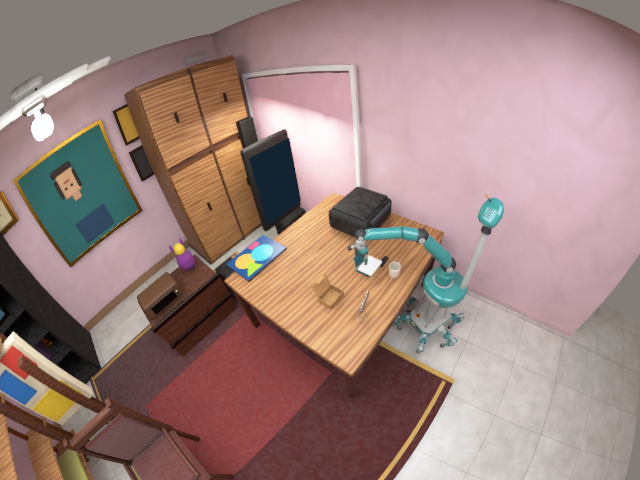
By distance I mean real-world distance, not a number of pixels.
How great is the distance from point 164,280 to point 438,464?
304.5 cm

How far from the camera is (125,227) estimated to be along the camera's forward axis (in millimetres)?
2928

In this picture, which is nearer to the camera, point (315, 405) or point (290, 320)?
point (290, 320)

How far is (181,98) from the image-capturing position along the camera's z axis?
89.32 inches

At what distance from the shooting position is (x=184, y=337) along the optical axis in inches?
93.55

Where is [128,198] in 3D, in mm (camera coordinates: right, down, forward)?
(-2529, -548, 2796)

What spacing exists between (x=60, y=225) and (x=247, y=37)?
3.286 meters

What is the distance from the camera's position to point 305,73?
2.332 m

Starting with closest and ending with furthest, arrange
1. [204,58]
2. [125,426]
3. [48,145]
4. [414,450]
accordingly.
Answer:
[125,426]
[414,450]
[48,145]
[204,58]

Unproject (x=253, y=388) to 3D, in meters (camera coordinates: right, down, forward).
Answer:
(-0.635, 1.419, 2.177)

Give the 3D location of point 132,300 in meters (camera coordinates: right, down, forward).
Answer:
(-2.797, 0.902, 3.149)

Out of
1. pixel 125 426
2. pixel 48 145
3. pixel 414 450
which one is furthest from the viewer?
pixel 48 145

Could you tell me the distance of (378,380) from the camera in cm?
213.2

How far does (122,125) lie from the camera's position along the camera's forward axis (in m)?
2.368

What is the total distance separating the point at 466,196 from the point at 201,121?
290.1 centimetres

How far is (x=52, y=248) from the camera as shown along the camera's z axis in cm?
208.2

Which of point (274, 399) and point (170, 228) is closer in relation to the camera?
point (274, 399)

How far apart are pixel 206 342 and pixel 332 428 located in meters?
1.636

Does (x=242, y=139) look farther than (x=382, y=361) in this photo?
Yes

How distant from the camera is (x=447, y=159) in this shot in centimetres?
205.2

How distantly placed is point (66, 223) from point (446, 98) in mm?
4263

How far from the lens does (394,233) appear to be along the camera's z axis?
1.623 meters

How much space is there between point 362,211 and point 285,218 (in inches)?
61.93
